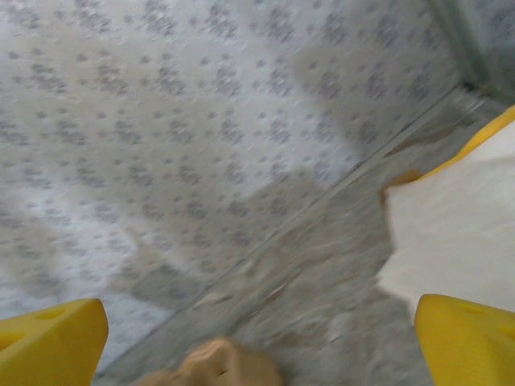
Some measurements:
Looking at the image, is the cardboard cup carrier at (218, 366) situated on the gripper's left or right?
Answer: left
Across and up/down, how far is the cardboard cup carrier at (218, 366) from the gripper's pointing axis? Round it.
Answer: left: 6 cm and down: 34 cm
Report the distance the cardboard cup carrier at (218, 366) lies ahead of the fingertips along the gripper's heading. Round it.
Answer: roughly 23 cm
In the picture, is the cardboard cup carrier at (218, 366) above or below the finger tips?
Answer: below
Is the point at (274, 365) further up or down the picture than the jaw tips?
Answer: down
